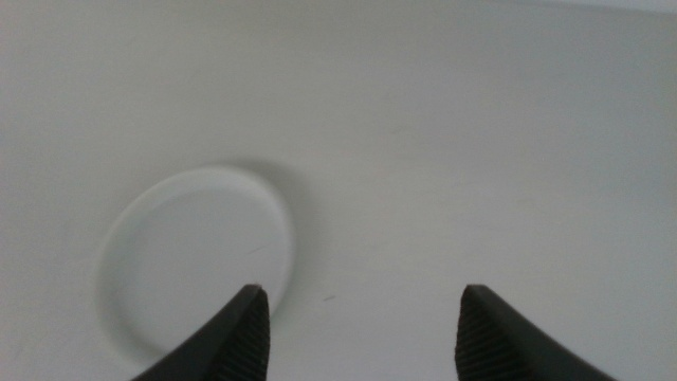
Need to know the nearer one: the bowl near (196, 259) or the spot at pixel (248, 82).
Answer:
The bowl near (196, 259).
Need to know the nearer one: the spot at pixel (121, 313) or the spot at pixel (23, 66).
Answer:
The spot at pixel (121, 313).
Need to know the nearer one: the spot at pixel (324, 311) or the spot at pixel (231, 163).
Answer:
The spot at pixel (324, 311).
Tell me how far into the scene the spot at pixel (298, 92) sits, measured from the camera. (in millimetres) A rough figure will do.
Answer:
521 millimetres.
